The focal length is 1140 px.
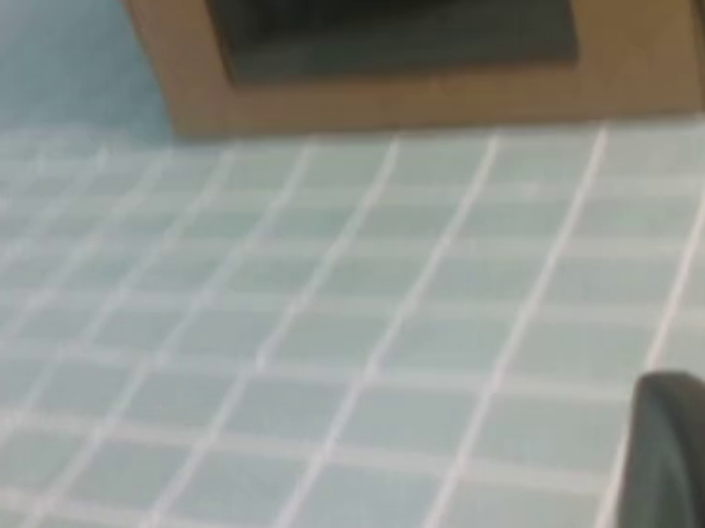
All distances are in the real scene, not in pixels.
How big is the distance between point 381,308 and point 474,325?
1.66 inches

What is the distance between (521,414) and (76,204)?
0.317 meters

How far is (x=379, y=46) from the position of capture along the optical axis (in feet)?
1.752

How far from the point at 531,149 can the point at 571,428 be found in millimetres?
182

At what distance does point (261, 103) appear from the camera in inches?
23.10

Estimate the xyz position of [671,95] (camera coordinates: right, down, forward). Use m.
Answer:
(0.132, -0.070, 0.488)

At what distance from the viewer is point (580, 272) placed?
0.433m

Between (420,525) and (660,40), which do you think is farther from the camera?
(660,40)

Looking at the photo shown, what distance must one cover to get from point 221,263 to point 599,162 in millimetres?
169

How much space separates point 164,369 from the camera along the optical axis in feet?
1.500

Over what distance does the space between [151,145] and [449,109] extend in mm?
191

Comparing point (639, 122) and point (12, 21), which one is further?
point (12, 21)

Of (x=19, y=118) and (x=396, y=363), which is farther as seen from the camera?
(x=19, y=118)

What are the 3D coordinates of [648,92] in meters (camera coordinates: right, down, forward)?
(0.123, -0.072, 0.491)

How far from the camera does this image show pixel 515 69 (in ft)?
1.672

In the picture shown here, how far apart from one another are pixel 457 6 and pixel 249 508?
24.3 cm

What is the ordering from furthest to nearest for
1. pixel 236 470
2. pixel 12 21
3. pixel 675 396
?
pixel 12 21, pixel 236 470, pixel 675 396

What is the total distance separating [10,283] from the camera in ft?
1.825

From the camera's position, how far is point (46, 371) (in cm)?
48.1

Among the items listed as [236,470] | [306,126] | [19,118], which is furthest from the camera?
[19,118]

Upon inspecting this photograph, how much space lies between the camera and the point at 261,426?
0.410 meters

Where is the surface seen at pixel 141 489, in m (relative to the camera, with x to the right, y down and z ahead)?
(-0.074, 0.079, 0.401)

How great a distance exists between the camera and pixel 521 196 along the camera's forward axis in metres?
0.488
